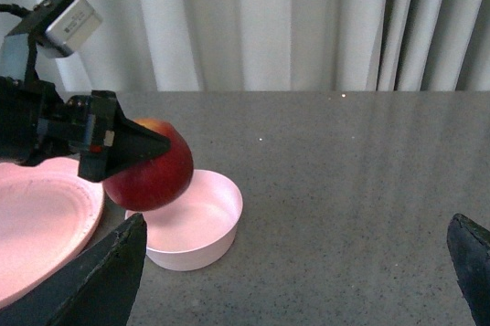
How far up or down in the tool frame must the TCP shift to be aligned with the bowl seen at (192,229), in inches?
8.6 down
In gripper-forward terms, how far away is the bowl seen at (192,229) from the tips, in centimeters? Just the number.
22.6
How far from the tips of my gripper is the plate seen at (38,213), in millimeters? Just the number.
432
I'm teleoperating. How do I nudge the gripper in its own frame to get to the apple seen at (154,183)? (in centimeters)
10.9 left, 12.4 down, 18.6 forward
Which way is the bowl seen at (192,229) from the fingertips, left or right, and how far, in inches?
3.6 left
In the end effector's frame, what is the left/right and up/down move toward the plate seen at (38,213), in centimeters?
27.9 left, 21.6 down
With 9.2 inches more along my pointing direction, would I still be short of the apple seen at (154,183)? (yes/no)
No
